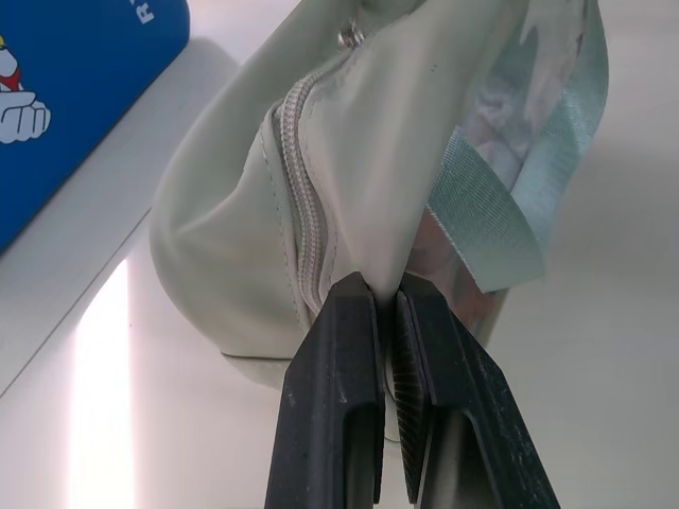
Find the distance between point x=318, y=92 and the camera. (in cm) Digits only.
10.1

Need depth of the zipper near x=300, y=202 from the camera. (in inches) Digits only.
3.8

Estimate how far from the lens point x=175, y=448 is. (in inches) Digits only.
8.5

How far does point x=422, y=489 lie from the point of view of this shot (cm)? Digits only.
6.8

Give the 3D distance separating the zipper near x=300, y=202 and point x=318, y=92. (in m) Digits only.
0.028

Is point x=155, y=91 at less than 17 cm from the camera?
no

